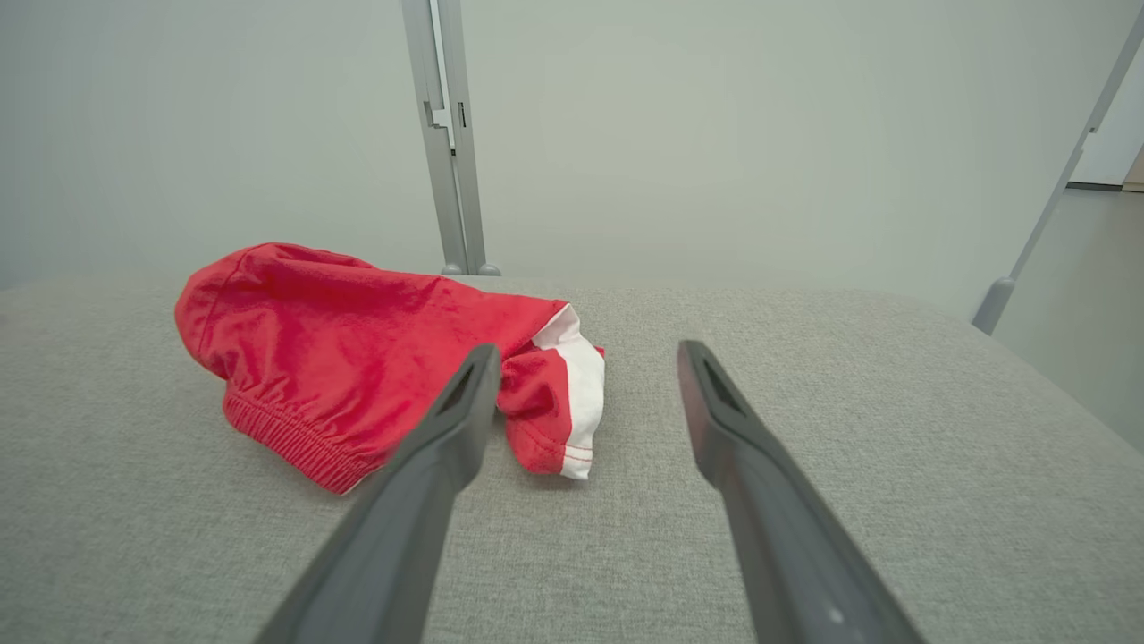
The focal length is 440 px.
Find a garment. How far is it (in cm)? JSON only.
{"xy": [335, 338], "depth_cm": 25.0}
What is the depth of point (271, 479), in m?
0.226
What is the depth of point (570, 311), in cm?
28.8
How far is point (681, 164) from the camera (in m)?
0.692
